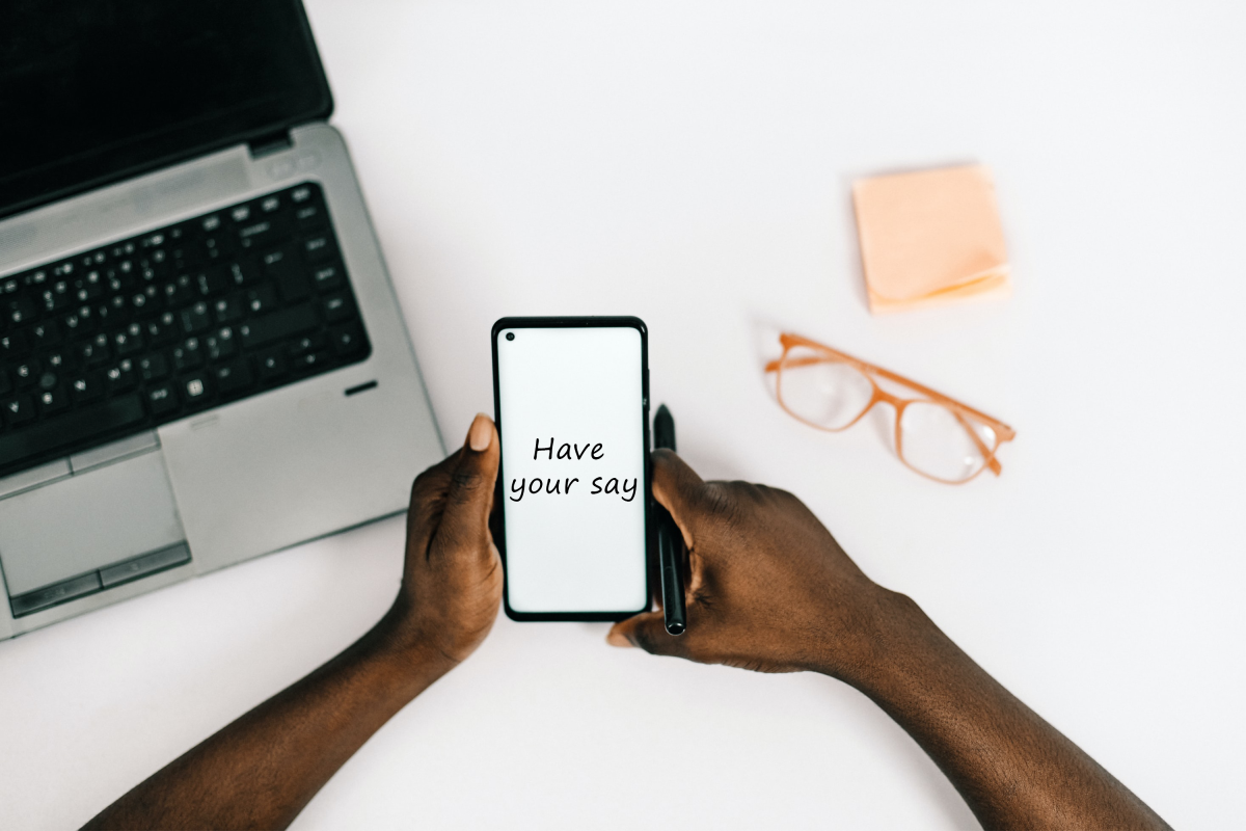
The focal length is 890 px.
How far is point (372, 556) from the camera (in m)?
0.503
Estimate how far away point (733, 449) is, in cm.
50.9
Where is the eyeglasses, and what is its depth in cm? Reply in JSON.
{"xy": [918, 419], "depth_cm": 51.4}
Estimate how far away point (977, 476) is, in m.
0.504
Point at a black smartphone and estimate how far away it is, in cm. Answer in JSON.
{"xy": [572, 467], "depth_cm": 42.3}
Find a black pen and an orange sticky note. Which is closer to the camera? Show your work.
Black pen: pixel (668, 538), depth ≈ 43.1 cm
Orange sticky note: pixel (929, 237), depth ≈ 51.6 cm
Depths: 43.1 < 51.6
Answer: black pen
